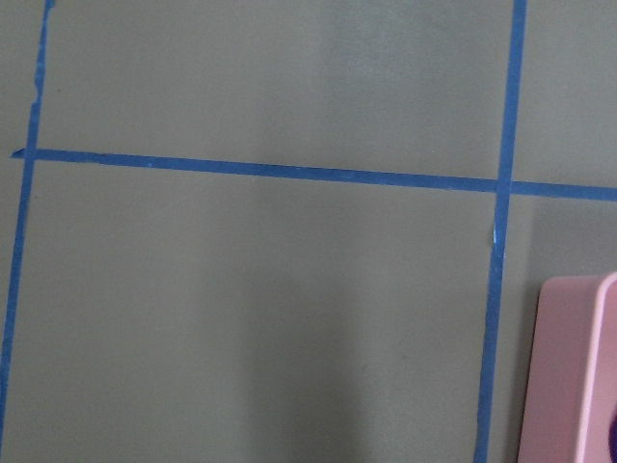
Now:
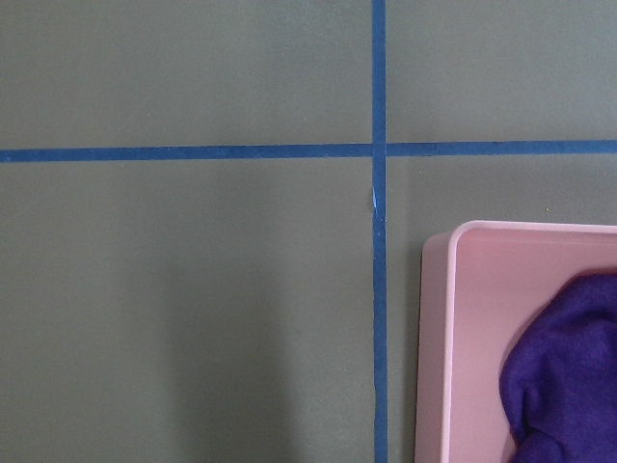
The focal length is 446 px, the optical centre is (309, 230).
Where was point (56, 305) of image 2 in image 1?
[178, 303]
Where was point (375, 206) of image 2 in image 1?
[495, 242]
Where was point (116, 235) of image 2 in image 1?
[240, 244]
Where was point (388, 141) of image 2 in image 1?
[513, 179]
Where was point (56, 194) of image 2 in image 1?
[190, 200]
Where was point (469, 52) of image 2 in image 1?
[604, 98]
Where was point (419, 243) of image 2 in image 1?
[537, 283]
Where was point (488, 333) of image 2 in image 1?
[601, 381]
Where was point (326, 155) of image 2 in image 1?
[449, 187]
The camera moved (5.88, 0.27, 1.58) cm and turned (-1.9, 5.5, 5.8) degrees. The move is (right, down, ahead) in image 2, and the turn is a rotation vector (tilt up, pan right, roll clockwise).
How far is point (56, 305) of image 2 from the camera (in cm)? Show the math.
Match in image 1: (178, 303)
Lens distortion: small
With the camera's turn undone = (178, 303) rotated by (1.9, -5.5, -5.8) degrees = (139, 305)
Shift in x = 139 - 56 = 83 px
Pixels from centre = 139 - 309 = -170 px
Depth = (focal length · move right - pixels from centre · move ahead) / shift = (446 · 5.88 - (-170) · 1.58) / 83 = (2622.48 - (-268.6)) / 83 = 2891.08 / 83 = 34.8 cm
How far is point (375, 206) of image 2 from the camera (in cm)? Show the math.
Match in image 1: (495, 242)
Lens distortion: small
With the camera's turn undone = (495, 242) rotated by (1.9, -5.5, -5.8) degrees = (446, 211)
Shift in x = 446 - 375 = 71 px
Pixels from centre = 446 - 309 = 137 px
Depth = (focal length · move right - pixels from centre · move ahead) / shift = (446 · 5.88 - 137 · 1.58) / 71 = (2622.48 - 216.46) / 71 = 2406.02 / 71 = 33.9 cm
